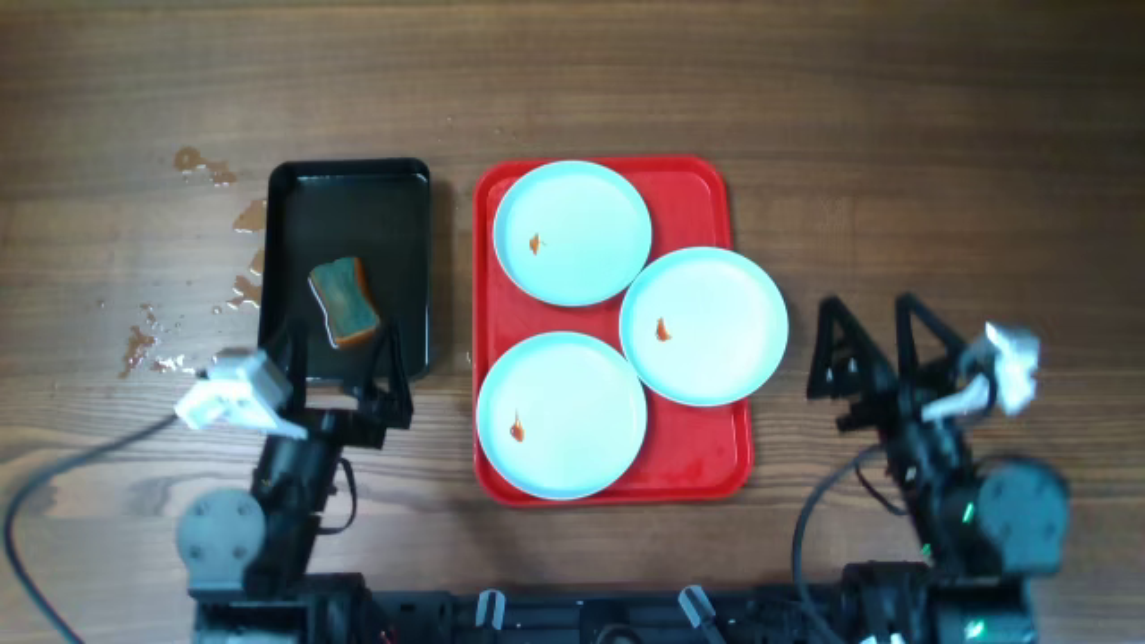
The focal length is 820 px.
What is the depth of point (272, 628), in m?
0.571
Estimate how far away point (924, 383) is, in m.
0.594
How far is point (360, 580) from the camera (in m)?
0.717
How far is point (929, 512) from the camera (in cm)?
58.9
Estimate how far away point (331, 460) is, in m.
0.624
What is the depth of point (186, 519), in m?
0.524
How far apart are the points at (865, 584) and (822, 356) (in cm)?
21.9
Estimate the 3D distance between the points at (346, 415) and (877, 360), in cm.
40.5
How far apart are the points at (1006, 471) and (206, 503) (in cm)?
51.2
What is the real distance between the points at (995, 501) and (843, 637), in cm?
27.4
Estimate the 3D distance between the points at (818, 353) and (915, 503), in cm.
12.9
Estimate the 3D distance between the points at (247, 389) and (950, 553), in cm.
53.7
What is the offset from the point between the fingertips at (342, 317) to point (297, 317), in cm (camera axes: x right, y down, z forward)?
-4.3, 0.0, 1.9
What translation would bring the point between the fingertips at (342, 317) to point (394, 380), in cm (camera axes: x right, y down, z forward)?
4.9, 4.9, -2.8
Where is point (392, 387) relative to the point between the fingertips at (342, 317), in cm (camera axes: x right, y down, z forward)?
4.7, 5.5, -2.8
